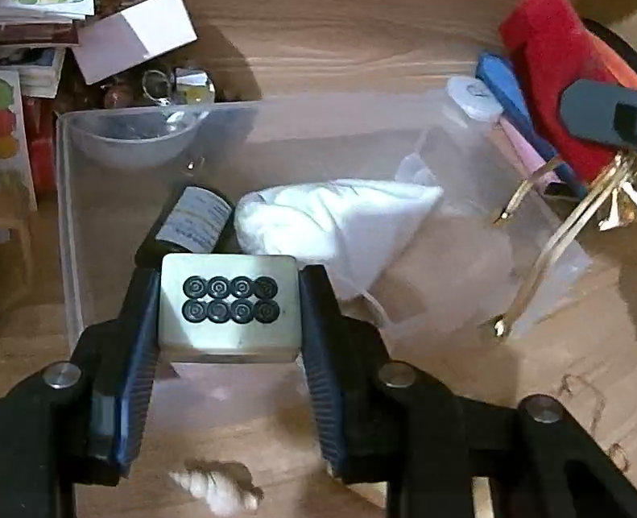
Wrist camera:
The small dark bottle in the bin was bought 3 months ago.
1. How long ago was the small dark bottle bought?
3 months ago
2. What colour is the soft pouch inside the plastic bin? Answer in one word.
White
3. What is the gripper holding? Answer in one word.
Tile
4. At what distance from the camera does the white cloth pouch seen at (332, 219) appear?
~23.2cm
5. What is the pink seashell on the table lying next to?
The seashell is white, not pink.
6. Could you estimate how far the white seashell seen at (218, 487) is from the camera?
~20.4cm
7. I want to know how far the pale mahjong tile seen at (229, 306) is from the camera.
~11.4cm
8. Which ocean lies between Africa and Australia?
The Indian Ocean
